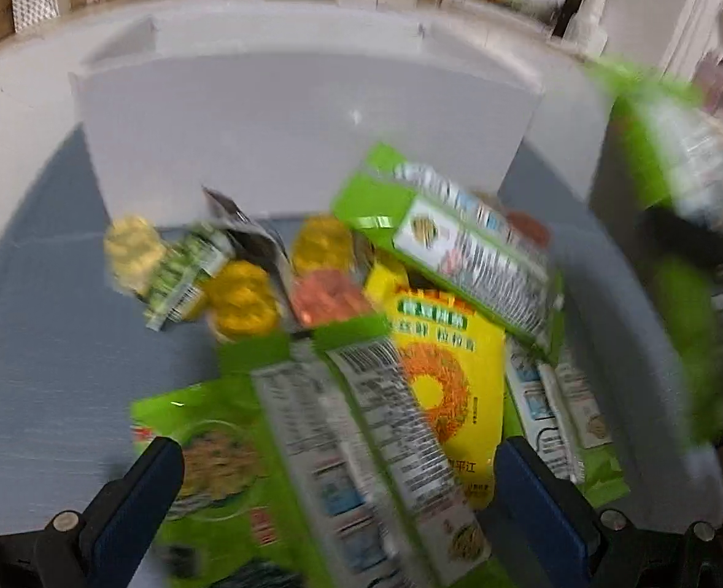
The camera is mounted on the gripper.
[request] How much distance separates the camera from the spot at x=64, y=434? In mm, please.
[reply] 132 mm
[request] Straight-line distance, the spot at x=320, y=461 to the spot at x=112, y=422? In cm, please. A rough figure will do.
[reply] 11 cm
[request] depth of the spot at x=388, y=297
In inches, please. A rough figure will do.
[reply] 8 in
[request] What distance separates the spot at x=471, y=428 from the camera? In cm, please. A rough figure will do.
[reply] 17 cm
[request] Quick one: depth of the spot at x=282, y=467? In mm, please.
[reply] 118 mm
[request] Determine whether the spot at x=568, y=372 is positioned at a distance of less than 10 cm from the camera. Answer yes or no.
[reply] no
